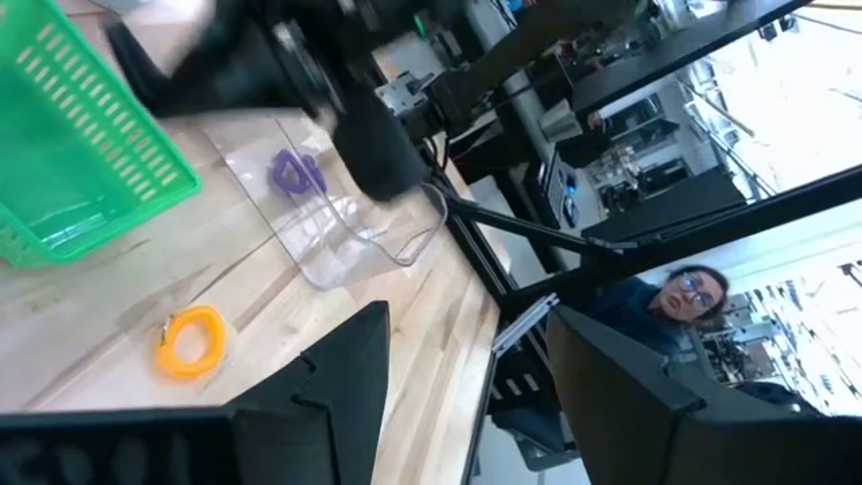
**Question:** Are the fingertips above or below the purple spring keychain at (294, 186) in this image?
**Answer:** The fingertips appear below the purple spring keychain at (294, 186) in the image.

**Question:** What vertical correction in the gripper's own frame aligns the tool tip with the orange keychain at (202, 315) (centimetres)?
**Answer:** For the arm to point straight at the orange keychain at (202, 315), its up/down shift in gripper coordinates is 11.4 centimetres down.

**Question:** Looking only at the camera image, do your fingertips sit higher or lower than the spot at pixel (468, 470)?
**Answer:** In the camera image, the fingertips appear higher than the spot at pixel (468, 470).

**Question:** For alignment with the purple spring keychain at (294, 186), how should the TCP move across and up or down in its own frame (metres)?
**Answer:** The alignment correction needed for the purple spring keychain at (294, 186) in the tool frame is 0.166 metres left and 0.047 metres down.

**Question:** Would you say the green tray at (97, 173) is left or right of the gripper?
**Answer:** The lateral correction needed for the green tray at (97, 173) is to the left.

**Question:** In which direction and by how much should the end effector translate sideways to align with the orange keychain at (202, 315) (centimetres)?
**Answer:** With respect to the gripper tips, the lateral displacement of the orange keychain at (202, 315) is 19.5 centimetres left.

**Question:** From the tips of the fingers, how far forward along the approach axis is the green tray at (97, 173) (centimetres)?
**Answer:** Projected onto the approach axis, the distance from the fingertips to the green tray at (97, 173) comes to 22.0 centimetres.

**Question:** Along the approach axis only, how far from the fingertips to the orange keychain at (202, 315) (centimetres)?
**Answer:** Along the gripper's pointing direction, the orange keychain at (202, 315) lies ahead of the fingertips by 20.8 centimetres.

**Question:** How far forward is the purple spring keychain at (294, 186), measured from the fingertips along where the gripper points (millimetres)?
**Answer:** The gripper's remaining advance to be level with the purple spring keychain at (294, 186) is 377 millimetres.

